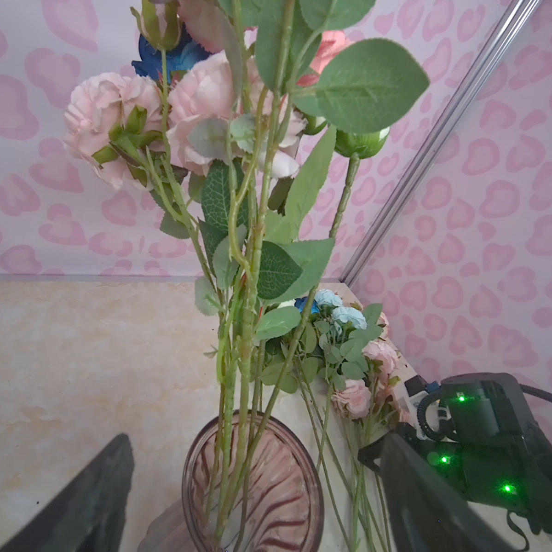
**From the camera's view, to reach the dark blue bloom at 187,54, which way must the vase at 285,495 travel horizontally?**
left

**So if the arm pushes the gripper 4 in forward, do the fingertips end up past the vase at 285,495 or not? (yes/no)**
yes

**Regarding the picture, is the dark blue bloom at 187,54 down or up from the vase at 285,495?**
up

